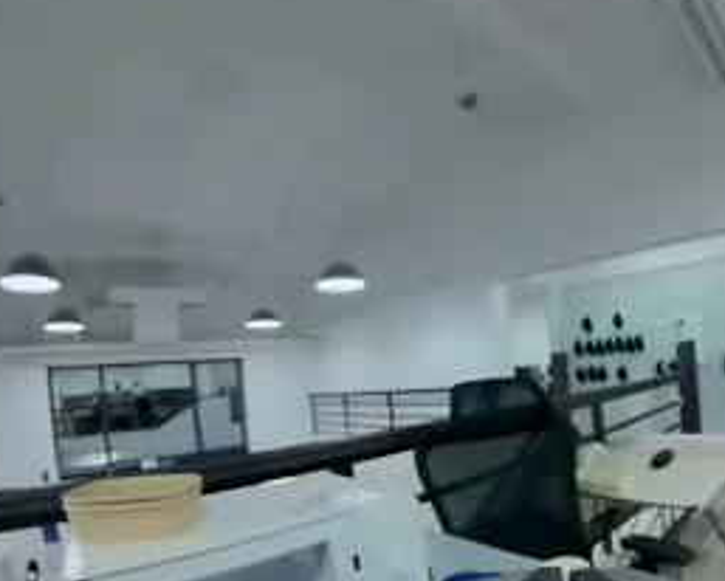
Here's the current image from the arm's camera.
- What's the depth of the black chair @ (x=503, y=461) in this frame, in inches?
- 45.0 in
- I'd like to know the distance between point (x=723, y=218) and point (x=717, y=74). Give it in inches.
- 48.0 in
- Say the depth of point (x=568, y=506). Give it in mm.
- 1076 mm
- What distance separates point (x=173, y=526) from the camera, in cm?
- 49.3 cm
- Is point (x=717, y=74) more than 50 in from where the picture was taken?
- yes
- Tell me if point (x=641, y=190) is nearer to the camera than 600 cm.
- yes
